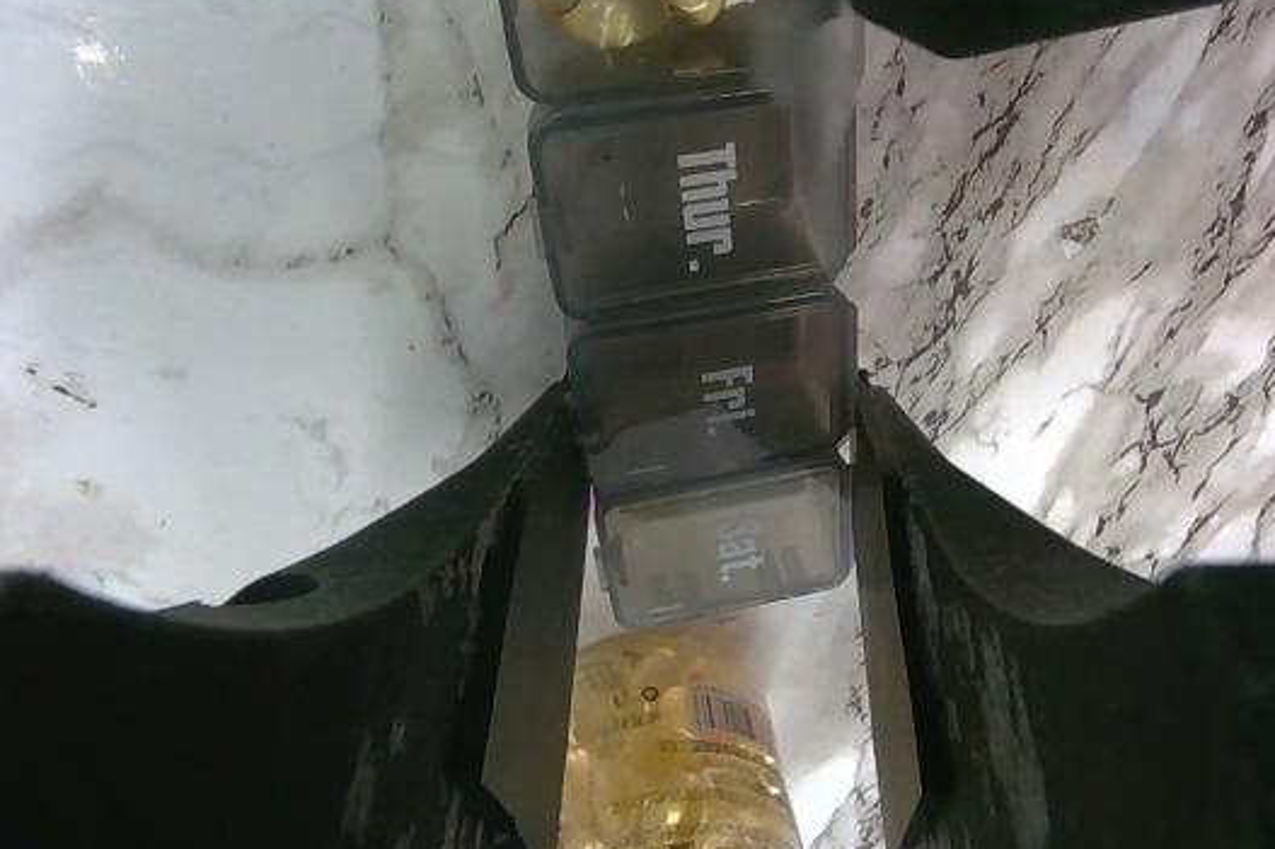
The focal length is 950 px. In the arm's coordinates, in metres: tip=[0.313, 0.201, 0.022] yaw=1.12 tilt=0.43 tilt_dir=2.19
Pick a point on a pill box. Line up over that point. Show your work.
Pill box: pixel (724, 545)
Spot straight below the gripper: (722, 408)
Gap right in the picture ≈ -0.003 m
Gap up in the picture ≈ -0.014 m
Picture right, in the arm's axes = (cos(yaw), sin(yaw)) = (cos(1.12), sin(1.12)) = (0.436, 0.900)
Picture up, in the arm's axes = (-sin(yaw), cos(yaw)) = (-0.900, 0.436)
Move = gap right * picture right + gap up * picture up = -0.003 * (0.436, 0.900) + (-0.014) * (-0.900, 0.436) = (0.011, -0.009) m
New position = tip + move = (0.313, 0.201) + (0.011, -0.009) = (0.324, 0.192) m
Length of the move = sqrt(0.011^2 + (-0.009)^2) = 0.014 m
Lined up before the move (within 0.02 m)? 0.014 < 0.02, so yes
